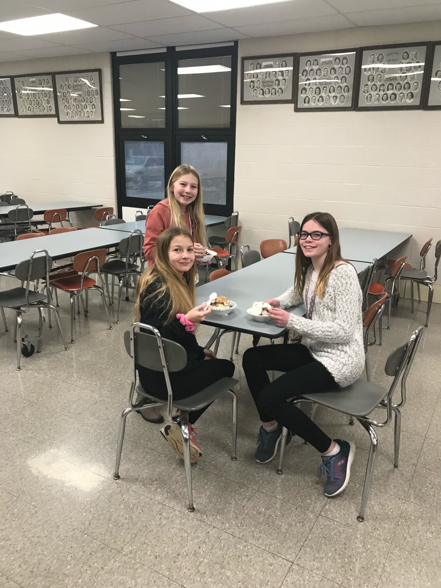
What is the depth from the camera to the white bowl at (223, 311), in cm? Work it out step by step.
Edge pixels: (210, 313), (236, 305)
Actual span across the view ~ 13.2 cm
Span in pixels = sqrt((236 - 210)**2 + (313 - 305)**2) = 27 px
Focal length ~ 430 px
Distance = focal length * actual span / span in pixels = 430 * 13.2 / 27 = 210.2 cm
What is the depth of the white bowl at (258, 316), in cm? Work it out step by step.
Edge pixels: (247, 311), (268, 311)
Actual span across the view ~ 9.7 cm
Span in pixels = 268 - 247 = 21 px
Distance = focal length * actual span / span in pixels = 430 * 9.7 / 21 = 198.6 cm
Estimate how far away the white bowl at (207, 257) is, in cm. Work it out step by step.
Edge pixels: (211, 250), (198, 264)
Actual span across the view ~ 10.3 cm
Span in pixels = sqrt((211 - 198)**2 + (264 - 250)**2) = 19 px
Distance = focal length * actual span / span in pixels = 430 * 10.3 / 19 = 233.1 cm
